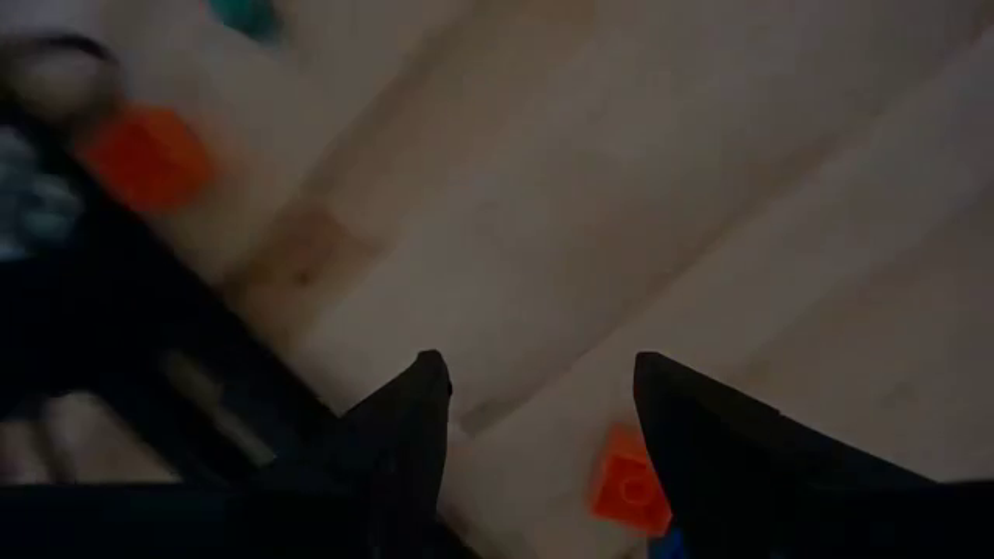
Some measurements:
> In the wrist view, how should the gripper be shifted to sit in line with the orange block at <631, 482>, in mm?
You'd go 44 mm to the right and 94 mm down.
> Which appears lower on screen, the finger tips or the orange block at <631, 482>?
The orange block at <631, 482> is lower in the shot.
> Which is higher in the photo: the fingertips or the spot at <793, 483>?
The fingertips are higher in the photo.
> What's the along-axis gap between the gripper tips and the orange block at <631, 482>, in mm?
The orange block at <631, 482>: 72 mm.
